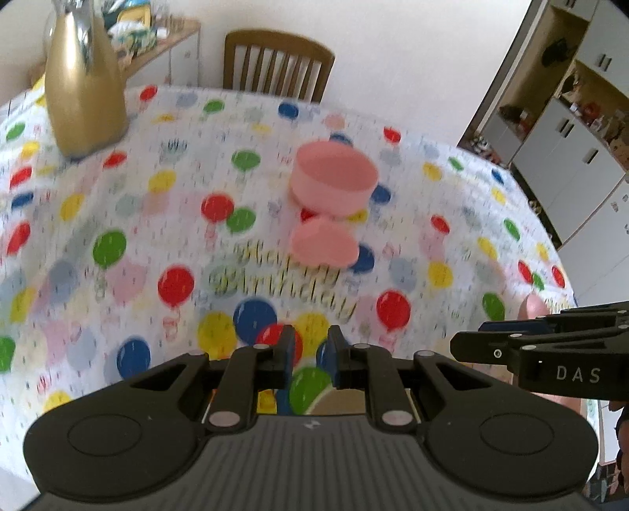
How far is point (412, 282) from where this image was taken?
34.9 cm

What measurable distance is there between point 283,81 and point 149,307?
1.105 m

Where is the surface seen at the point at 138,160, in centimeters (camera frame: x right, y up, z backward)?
(-25.6, 15.1, -36.3)

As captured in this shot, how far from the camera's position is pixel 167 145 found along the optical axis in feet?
1.298

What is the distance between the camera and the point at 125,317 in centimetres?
24.6

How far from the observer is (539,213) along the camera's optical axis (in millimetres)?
1905

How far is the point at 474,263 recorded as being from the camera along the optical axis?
395 millimetres

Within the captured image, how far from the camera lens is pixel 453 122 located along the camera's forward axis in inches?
47.29

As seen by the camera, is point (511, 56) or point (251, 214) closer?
point (251, 214)

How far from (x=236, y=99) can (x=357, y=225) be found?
0.362 metres

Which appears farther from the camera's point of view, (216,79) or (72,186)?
(216,79)

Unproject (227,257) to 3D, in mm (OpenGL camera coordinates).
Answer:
(-91, 5, -311)

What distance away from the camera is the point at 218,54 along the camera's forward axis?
950 mm

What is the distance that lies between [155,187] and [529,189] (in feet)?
9.168

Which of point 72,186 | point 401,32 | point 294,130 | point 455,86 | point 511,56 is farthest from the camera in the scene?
point 511,56

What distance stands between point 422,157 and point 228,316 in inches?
18.65

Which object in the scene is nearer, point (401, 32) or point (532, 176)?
point (401, 32)

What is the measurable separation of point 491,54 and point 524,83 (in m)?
1.996

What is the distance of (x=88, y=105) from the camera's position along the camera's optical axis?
11.60 inches

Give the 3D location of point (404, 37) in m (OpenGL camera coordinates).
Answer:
(0.377, 0.907, -0.889)

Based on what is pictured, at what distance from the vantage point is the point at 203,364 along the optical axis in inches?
3.40

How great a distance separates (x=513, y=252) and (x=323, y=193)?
0.370 metres

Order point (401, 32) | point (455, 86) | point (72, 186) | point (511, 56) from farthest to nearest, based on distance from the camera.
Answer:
point (511, 56) → point (455, 86) → point (401, 32) → point (72, 186)
